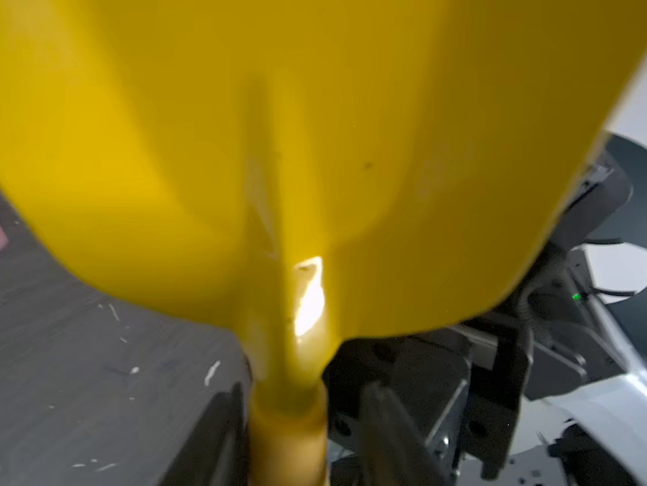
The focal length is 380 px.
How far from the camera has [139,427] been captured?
37.7cm

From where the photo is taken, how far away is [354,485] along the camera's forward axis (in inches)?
4.13

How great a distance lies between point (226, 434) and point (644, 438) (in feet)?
1.031

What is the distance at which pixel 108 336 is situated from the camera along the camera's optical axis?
1.185ft

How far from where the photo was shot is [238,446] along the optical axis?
0.083m

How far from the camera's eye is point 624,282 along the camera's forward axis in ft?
2.077

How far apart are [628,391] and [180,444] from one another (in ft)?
1.285

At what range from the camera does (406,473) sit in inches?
2.67

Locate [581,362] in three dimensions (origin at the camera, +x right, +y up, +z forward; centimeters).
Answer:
(14.2, -6.0, 23.5)

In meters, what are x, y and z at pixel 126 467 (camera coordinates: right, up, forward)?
(-0.180, -0.189, 0.357)

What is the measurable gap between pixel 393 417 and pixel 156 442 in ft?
1.288

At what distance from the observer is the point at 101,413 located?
343 millimetres

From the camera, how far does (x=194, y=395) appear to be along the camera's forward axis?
0.454 metres

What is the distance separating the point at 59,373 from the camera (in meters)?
0.313

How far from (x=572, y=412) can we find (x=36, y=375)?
1.268ft

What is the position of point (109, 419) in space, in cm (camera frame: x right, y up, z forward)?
(-19.4, -14.8, 34.9)
